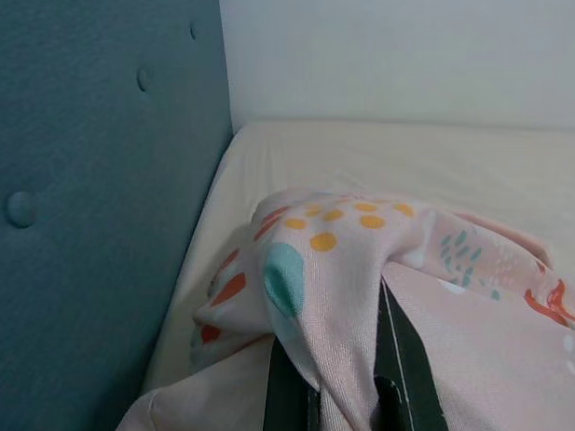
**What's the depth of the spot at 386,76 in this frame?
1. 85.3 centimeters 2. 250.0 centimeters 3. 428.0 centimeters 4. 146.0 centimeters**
1

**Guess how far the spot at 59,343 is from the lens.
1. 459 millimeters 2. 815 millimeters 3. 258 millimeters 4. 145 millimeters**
3

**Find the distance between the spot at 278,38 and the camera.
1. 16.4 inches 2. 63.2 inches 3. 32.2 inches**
3

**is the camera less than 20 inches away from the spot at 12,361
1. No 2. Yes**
2

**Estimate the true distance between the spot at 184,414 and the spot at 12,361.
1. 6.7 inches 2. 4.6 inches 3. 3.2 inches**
1

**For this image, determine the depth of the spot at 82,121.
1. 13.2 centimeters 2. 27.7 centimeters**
2

